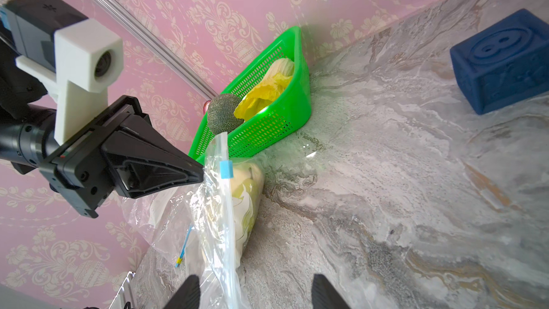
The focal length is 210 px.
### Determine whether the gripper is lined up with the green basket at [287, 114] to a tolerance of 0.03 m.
no

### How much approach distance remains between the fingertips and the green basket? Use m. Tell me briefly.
About 0.329 m along the axis.

